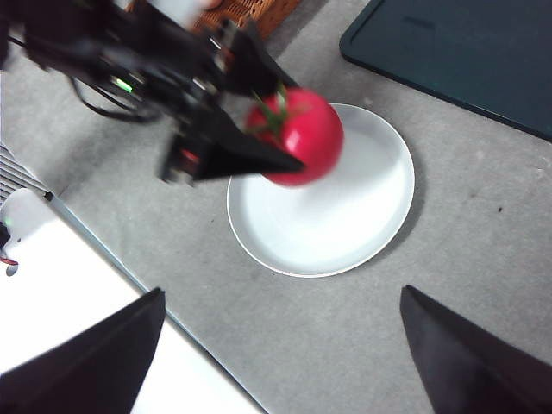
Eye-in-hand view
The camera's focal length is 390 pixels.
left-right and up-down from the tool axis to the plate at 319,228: Right by 35 millimeters / down by 84 millimeters.
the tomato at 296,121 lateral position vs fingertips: Right by 9 millimeters.
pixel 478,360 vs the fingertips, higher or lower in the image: Lower.
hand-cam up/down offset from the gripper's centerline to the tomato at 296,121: Up by 27 millimeters.
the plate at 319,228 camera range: 374 millimeters.
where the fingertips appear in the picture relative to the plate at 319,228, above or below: Below.
